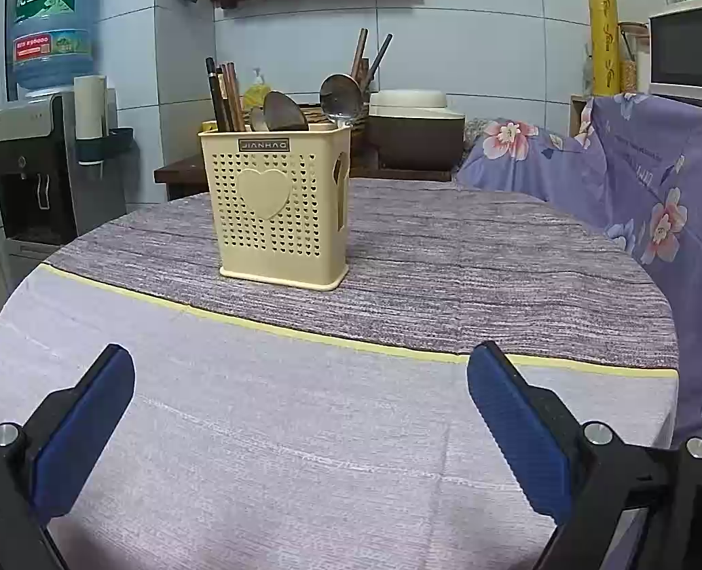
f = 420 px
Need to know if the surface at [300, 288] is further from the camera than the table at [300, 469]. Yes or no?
Yes

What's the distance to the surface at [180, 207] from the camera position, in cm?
Around 67.3 centimeters

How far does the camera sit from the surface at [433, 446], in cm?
Around 23.0 centimeters

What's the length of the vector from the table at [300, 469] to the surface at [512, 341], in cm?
Around 19.6 centimeters

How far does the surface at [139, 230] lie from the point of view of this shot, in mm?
Around 570 millimeters

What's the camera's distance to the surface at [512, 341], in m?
Around 0.320 meters

